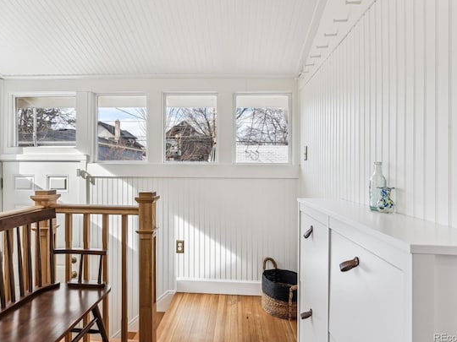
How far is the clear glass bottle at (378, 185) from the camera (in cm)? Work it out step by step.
Edge pixels: (379, 161), (376, 211)
Actual span ≈ 21.5 cm
Span in the image = √((379 - 376)² + (211 - 161)²) = 50 px
Focal length ≈ 260 px
Depth = focal length · actual span / span in the image = 260 · 21.5 / 50 = 111.8 cm
